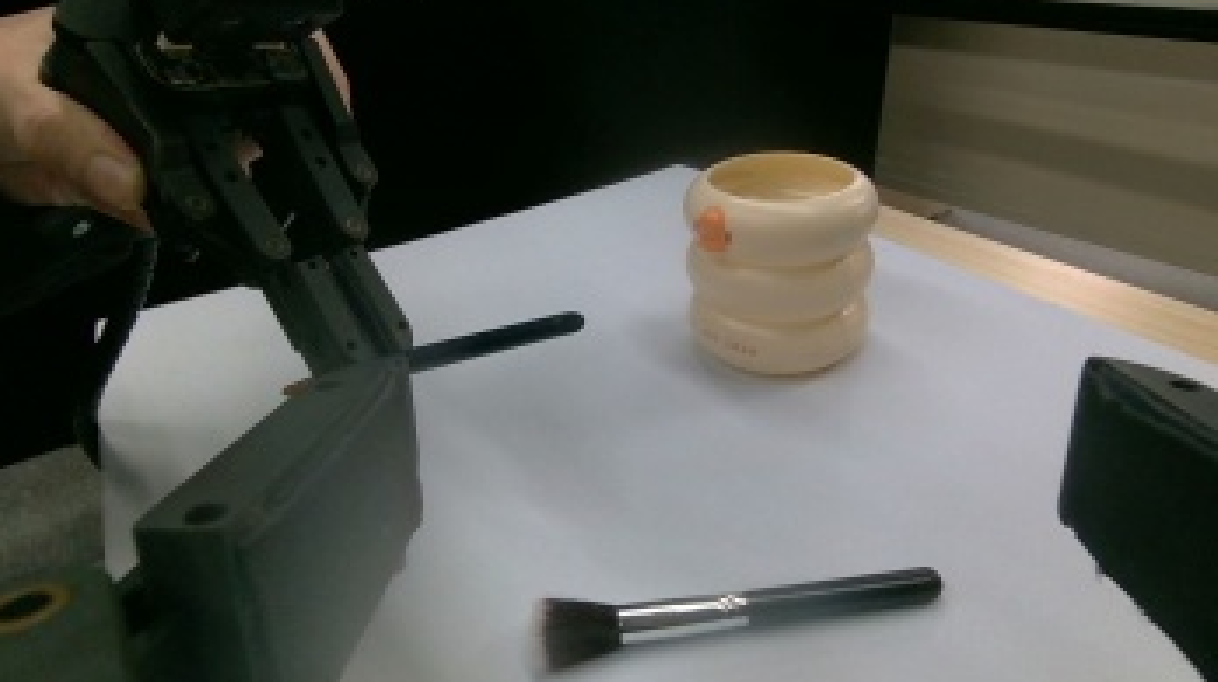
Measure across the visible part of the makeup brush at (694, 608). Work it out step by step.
Real size ≈ 14.1 cm
Edges: (544, 636), (926, 566)
Apparent size = √((926 − 544)² + (636 − 566)²) = 388 px
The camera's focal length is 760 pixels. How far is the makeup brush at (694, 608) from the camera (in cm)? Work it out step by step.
Distance from the camera = focal length × real size / apparent size = 760 × 14.1 / 388 = 27.6 cm
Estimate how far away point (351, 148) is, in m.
0.252
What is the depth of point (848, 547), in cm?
30.4
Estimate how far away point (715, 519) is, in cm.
32.3
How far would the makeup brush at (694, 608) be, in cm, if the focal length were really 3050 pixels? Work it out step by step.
Distance from the camera = focal length × real size / apparent size = 3050 × 14.1 / 388 = 110.8 cm
